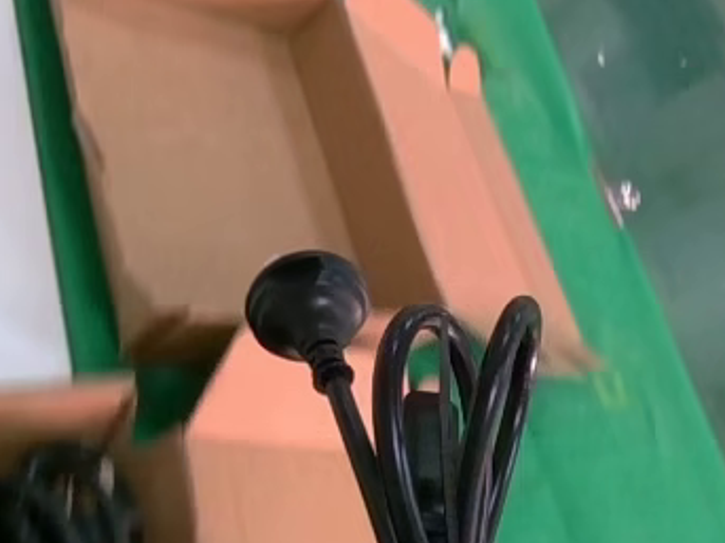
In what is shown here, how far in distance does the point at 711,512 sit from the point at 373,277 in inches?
15.13

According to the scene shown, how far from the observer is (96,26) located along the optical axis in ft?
1.50

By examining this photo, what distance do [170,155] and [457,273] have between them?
0.19m

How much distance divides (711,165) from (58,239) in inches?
151.83

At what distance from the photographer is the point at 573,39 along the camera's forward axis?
3376 millimetres

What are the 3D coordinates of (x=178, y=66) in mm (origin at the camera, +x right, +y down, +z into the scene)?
(-107, -120, 488)

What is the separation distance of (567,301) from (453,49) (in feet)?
0.81

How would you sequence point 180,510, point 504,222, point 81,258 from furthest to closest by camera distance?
point 504,222, point 81,258, point 180,510

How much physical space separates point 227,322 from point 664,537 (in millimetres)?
420

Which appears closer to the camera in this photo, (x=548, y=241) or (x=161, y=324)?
(x=161, y=324)

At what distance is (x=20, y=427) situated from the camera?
0.975 ft

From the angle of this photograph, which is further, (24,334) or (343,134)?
(343,134)

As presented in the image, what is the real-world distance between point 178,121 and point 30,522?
0.26 metres

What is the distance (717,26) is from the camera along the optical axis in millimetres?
4817

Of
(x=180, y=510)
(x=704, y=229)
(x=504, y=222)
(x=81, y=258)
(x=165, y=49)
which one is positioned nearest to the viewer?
(x=180, y=510)

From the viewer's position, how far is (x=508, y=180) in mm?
695

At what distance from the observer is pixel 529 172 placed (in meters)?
0.73

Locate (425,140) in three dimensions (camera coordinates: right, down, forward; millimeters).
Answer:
(46, -96, 606)

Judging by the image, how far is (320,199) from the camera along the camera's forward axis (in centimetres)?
52.1

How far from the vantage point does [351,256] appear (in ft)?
1.69

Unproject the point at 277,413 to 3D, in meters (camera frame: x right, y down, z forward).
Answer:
(-0.037, 0.063, 0.370)

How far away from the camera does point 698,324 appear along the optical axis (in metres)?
2.94

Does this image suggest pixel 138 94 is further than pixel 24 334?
Yes
